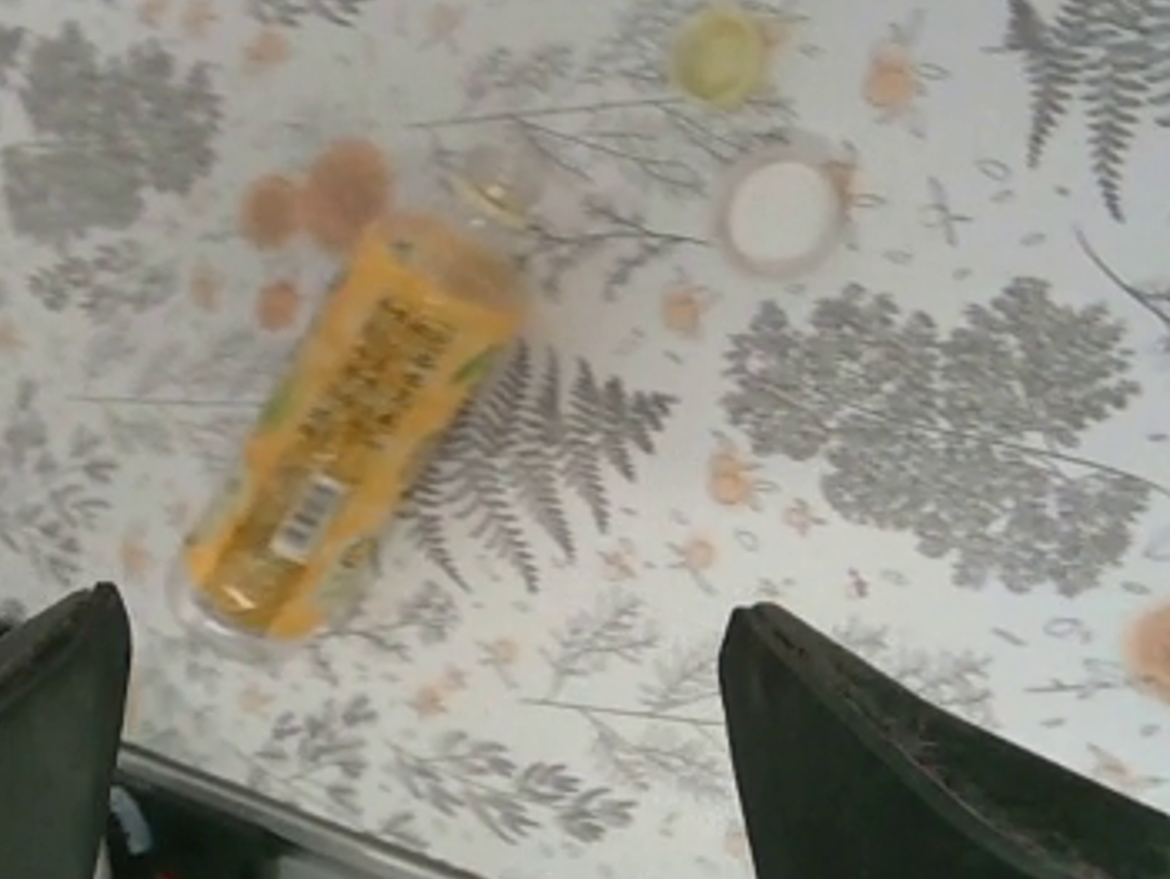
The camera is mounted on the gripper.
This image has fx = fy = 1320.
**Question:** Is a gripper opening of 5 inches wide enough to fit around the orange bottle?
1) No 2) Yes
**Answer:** 2

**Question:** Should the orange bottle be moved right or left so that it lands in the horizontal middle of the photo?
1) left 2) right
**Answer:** 2

